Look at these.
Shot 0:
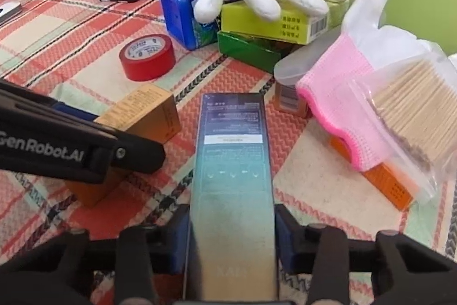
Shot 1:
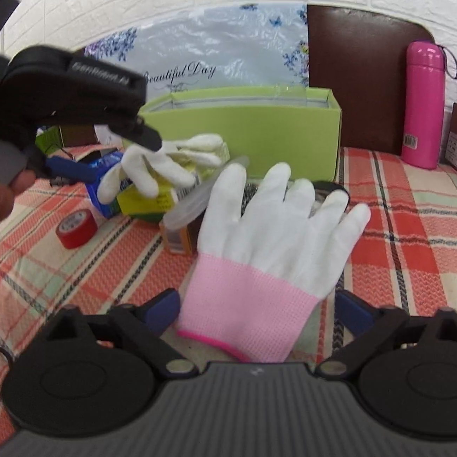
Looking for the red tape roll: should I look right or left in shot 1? Left.
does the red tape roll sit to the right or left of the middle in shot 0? Left.
